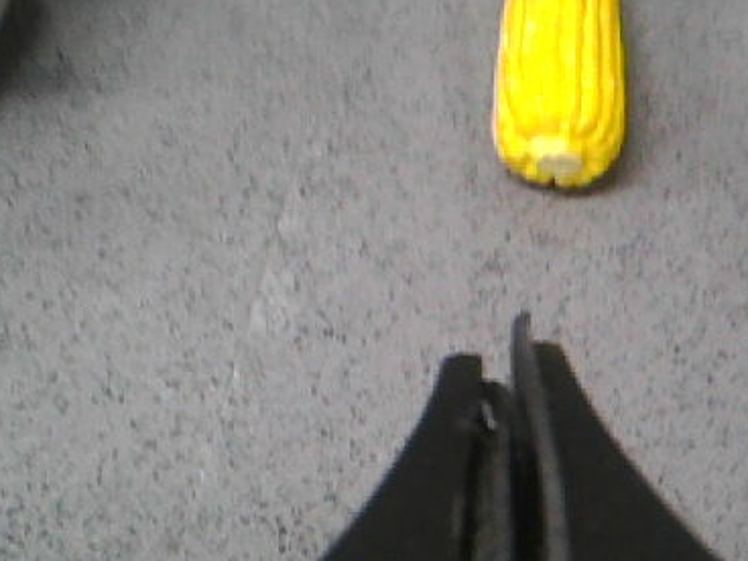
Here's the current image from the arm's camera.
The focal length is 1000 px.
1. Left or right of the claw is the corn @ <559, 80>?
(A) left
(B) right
(B)
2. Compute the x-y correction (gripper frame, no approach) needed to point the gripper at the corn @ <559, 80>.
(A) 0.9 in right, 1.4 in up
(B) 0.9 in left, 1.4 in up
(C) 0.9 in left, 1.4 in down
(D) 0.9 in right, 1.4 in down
(D)
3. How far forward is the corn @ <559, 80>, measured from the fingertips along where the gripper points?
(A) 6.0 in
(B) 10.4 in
(B)
